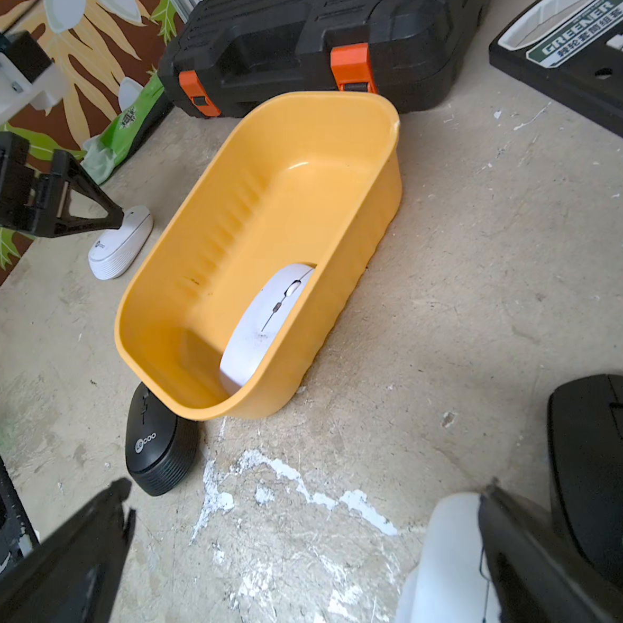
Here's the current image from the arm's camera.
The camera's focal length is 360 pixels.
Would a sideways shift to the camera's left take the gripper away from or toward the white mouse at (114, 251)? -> toward
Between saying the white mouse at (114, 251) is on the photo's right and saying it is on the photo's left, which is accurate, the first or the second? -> the second
